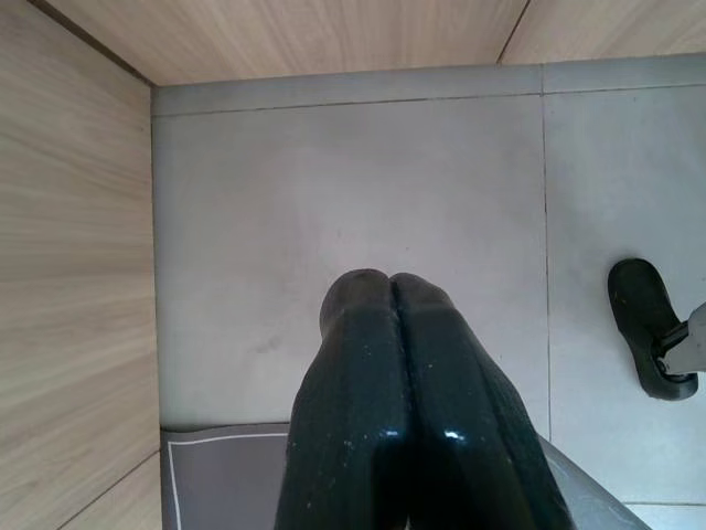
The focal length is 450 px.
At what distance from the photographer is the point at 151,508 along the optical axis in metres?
0.610

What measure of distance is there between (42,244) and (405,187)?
0.432 m

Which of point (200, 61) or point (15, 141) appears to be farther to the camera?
point (200, 61)

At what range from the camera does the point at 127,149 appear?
578 millimetres

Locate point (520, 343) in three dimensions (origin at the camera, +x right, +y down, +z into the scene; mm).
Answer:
(228, 113, 622)

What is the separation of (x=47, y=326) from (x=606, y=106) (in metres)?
0.717

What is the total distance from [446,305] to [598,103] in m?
0.653

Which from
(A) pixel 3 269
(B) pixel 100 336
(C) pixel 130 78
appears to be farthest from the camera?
(C) pixel 130 78

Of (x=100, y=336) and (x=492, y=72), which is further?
(x=492, y=72)

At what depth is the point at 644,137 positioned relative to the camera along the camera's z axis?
0.601 m

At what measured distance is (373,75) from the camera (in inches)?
24.57

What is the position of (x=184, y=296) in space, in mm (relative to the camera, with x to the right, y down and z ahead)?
(-253, 49, 657)

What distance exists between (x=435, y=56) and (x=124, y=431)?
1.984 feet

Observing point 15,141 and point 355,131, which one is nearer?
point 15,141

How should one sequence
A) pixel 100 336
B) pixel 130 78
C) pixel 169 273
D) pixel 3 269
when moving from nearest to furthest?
pixel 3 269 → pixel 100 336 → pixel 130 78 → pixel 169 273

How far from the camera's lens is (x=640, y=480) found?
605 mm

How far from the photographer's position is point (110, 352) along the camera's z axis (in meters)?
0.530

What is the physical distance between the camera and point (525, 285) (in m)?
0.622

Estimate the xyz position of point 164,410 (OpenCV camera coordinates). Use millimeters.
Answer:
(-284, 218, 659)

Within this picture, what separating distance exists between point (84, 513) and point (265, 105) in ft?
1.782

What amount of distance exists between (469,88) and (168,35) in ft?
1.263

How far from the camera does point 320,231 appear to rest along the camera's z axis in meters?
0.643

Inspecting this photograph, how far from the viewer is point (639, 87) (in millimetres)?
599
